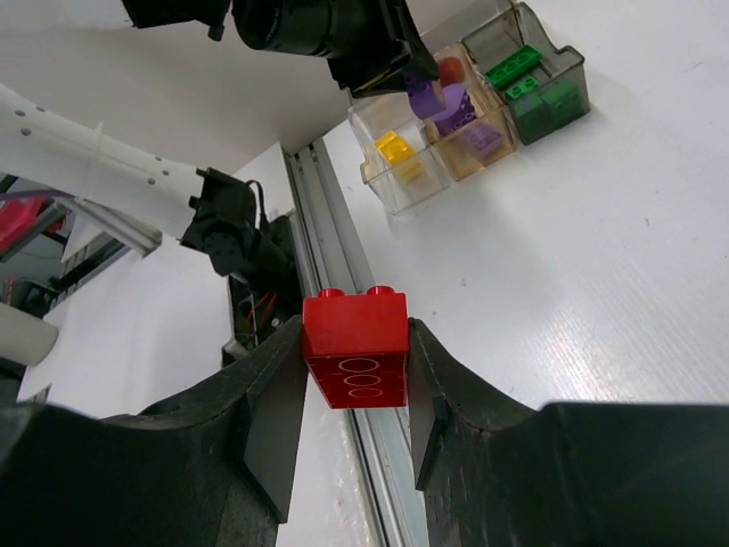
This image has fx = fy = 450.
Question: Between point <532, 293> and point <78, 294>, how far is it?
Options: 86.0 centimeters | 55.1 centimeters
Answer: 86.0 centimeters

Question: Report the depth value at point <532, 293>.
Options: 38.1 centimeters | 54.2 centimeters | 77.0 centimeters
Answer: 38.1 centimeters

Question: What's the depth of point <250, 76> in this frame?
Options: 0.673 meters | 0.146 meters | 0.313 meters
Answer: 0.673 meters

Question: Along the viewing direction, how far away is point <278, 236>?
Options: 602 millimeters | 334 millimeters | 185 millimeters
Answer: 602 millimeters

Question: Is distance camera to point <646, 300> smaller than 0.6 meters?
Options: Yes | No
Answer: Yes

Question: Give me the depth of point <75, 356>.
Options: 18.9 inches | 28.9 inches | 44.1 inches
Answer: 28.9 inches

